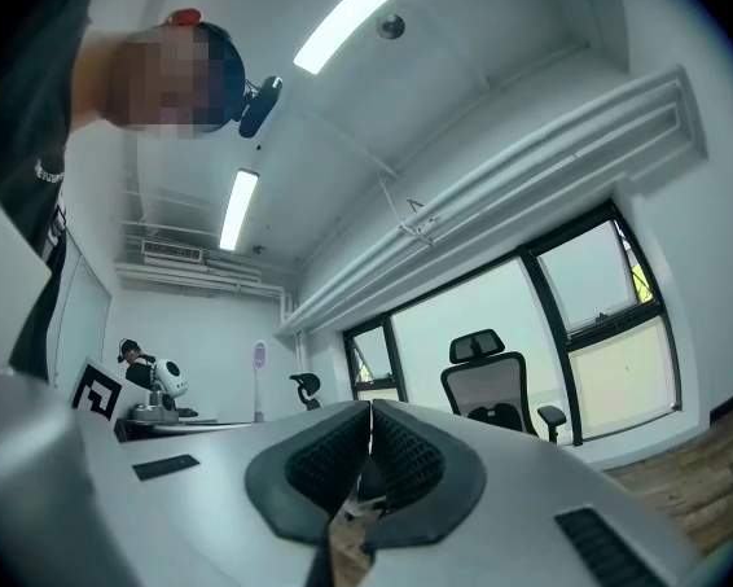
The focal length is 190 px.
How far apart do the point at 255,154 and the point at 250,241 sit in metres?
1.477

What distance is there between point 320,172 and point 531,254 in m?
2.379

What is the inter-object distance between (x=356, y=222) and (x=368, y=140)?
100.0 centimetres

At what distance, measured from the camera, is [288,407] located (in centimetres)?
277.4

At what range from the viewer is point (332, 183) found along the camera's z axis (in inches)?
90.49

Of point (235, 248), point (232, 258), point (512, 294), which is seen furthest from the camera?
point (232, 258)

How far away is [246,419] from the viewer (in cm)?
234.4

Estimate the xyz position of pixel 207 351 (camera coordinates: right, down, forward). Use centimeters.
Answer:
(-241.9, 85.6, 244.7)

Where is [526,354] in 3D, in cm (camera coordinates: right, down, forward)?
(135.5, 50.6, 132.4)

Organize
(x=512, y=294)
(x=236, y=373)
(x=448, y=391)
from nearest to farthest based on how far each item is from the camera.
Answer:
(x=448, y=391) → (x=512, y=294) → (x=236, y=373)

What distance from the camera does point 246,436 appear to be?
0.057 metres

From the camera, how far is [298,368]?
312.5cm

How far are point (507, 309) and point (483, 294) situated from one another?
0.259 metres

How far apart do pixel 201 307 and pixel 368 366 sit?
9.277ft

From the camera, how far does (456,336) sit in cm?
184.1

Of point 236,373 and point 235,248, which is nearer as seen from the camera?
point 235,248

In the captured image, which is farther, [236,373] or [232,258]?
[232,258]

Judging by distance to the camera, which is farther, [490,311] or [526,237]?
[490,311]

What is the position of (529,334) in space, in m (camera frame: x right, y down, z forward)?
(1.371, 0.339, 1.334)

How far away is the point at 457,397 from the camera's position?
106.0cm

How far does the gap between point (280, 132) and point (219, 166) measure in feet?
2.713

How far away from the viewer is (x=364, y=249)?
2303 millimetres

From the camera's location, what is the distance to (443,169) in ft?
5.293
